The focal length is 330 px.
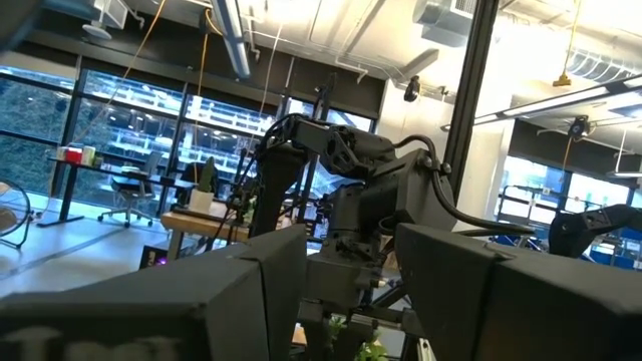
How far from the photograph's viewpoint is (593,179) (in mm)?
4972

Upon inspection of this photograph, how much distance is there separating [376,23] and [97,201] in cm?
441.0

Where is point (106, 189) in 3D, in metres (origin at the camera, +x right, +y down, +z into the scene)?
(-3.032, 0.070, 4.508)

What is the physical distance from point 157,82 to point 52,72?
55.46 inches

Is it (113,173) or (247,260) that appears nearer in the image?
(247,260)

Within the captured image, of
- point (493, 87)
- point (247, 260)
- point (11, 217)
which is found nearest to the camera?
point (247, 260)

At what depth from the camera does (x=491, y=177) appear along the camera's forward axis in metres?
4.594

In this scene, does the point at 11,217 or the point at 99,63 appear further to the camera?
the point at 99,63

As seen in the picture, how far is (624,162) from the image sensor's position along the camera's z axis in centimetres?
483.1

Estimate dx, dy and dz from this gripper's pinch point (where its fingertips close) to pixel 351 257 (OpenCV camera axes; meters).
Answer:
(0.015, 0.046, 0.181)

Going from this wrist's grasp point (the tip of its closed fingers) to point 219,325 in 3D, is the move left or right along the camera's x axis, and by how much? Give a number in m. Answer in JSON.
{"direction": "left", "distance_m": 0.022}

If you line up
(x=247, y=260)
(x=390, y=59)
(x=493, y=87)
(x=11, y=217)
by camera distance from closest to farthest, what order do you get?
(x=247, y=260)
(x=11, y=217)
(x=493, y=87)
(x=390, y=59)

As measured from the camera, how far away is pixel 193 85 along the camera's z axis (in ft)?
15.784

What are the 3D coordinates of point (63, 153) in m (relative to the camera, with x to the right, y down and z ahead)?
(-3.283, -0.381, 4.060)

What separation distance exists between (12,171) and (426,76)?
594.1 centimetres

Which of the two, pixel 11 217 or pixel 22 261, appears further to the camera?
pixel 11 217

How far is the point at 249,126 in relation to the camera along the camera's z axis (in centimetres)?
488.0

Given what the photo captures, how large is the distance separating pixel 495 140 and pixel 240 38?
3.765m

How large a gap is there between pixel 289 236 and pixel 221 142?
16.406ft

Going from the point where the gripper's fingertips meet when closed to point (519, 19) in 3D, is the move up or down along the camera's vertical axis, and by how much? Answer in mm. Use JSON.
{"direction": "up", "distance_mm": 1584}

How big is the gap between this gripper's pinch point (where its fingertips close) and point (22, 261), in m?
3.900

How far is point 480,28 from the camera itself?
0.694 metres

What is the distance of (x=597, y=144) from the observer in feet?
16.553

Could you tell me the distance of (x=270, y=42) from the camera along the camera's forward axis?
15.916 ft

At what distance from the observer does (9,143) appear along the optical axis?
4.380 metres

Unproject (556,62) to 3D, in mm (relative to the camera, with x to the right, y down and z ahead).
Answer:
(2448, -1276, 3375)

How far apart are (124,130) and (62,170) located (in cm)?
93.7
